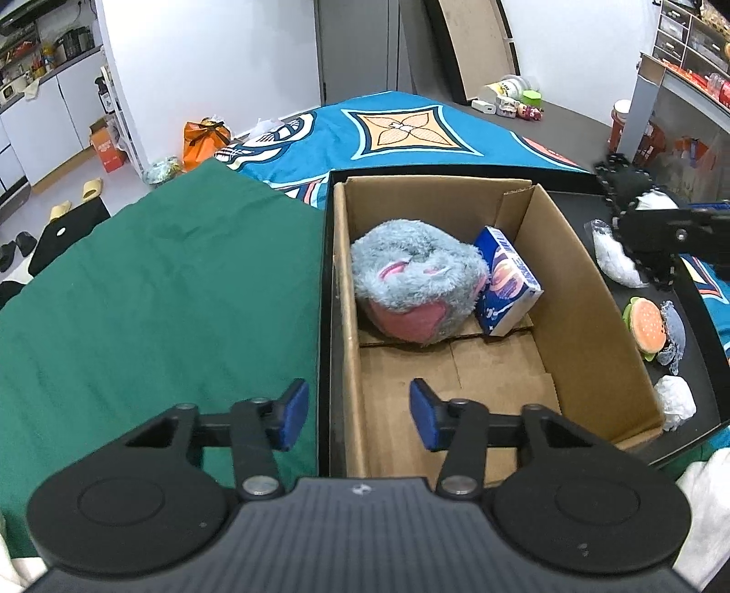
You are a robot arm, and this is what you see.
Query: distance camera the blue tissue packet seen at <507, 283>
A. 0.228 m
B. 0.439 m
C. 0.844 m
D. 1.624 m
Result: A
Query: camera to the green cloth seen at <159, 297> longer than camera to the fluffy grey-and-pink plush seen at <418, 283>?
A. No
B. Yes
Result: B
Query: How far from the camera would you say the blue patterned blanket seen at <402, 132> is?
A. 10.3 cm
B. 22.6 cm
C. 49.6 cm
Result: C
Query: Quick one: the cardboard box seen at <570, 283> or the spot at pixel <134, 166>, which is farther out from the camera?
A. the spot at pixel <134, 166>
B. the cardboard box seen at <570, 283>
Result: A
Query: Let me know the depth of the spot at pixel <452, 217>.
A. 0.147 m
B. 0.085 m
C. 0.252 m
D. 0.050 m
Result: C
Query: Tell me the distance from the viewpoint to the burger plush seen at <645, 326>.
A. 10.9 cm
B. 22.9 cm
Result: B
